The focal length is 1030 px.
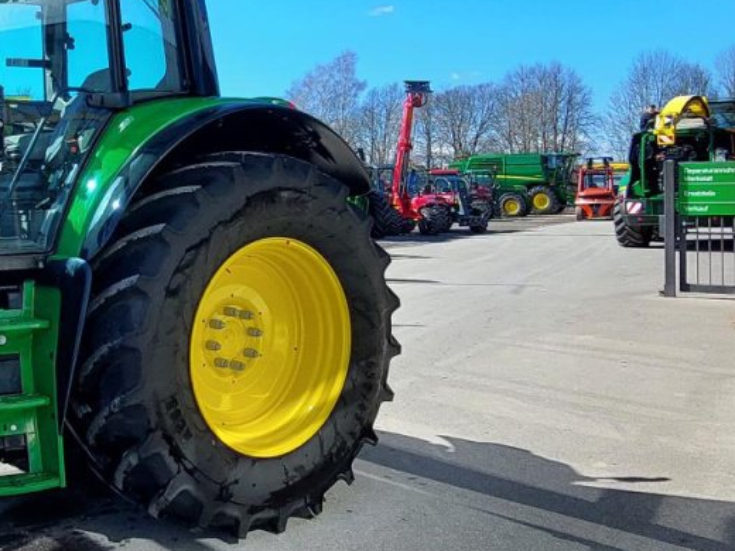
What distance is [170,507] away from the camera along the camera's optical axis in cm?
374

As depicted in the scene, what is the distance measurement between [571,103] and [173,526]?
66.1m

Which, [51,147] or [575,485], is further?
[575,485]

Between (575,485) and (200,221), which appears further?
(575,485)

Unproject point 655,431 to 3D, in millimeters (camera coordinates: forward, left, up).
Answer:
(6169, -1483, -829)

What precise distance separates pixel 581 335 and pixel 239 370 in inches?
226

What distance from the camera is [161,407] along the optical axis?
366 centimetres

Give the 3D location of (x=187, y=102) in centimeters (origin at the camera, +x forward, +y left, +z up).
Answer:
(419, 75, 72)

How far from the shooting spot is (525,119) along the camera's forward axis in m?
64.9

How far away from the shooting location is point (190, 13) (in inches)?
173

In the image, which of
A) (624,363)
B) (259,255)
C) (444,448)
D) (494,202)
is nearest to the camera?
(259,255)

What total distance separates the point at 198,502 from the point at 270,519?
391 millimetres

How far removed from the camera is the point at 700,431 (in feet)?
20.3

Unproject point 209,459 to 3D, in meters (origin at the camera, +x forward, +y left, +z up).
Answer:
(3.86, 0.60, -0.69)

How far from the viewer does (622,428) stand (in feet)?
20.4

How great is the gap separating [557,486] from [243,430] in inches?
61.1

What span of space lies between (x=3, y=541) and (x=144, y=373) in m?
1.00

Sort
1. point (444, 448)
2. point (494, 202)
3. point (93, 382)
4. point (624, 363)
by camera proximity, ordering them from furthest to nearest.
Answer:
point (494, 202), point (624, 363), point (444, 448), point (93, 382)

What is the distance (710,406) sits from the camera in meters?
6.85

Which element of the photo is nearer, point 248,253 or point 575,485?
point 248,253

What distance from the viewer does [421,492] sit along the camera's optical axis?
15.9 feet

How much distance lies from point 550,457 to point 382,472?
0.93 metres

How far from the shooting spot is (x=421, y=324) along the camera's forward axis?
10.2m
